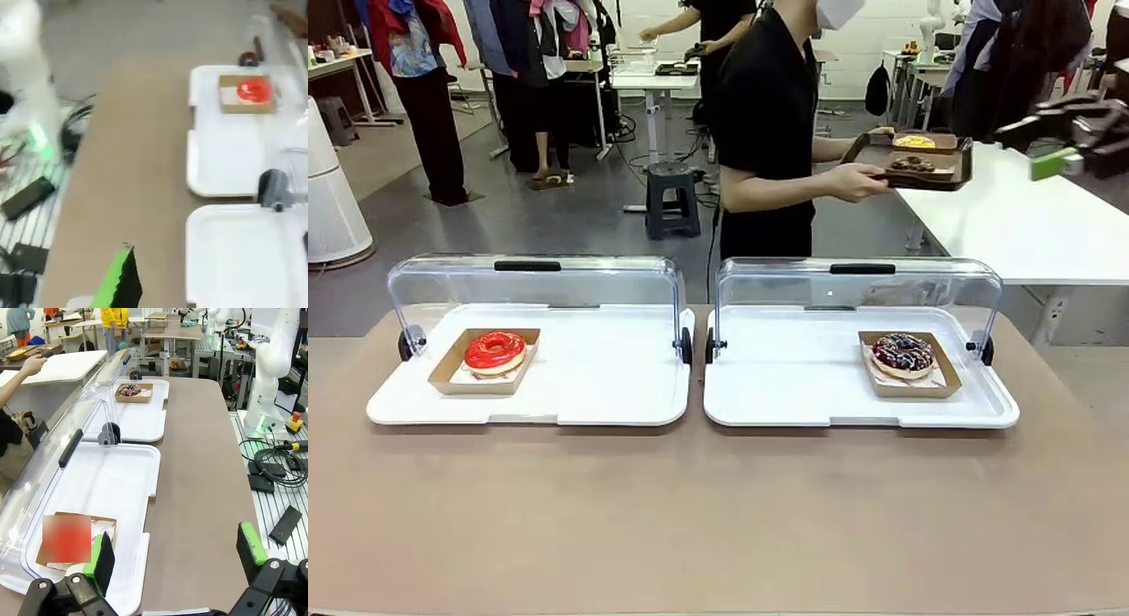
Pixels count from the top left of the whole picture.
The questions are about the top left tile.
How far does the surface at (x=191, y=198) lie from the point of view of this shot in m? Just the number.
=> 0.68
The surface at (x=303, y=38) from the surface at (x=301, y=271), distance in m? Just the number.
=> 2.88
I'm trying to tell which is farther from the camera, the surface at (x=167, y=266) or the surface at (x=242, y=31).
=> surface at (x=242, y=31)
Would the surface at (x=301, y=271) be more than 0.22 m from the camera in this shot?
=> yes
What is the depth value of the surface at (x=148, y=47) in m? Just the number.
=> 2.85
